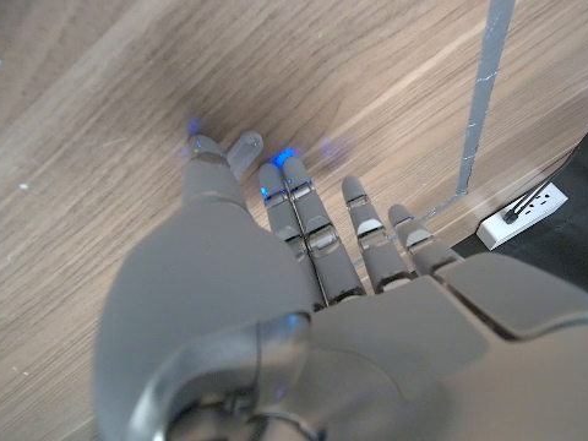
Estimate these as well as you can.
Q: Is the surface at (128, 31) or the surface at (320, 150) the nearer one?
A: the surface at (128, 31)
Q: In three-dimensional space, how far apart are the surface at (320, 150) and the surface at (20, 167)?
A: about 5.8 inches
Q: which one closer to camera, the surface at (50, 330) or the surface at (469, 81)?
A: the surface at (469, 81)
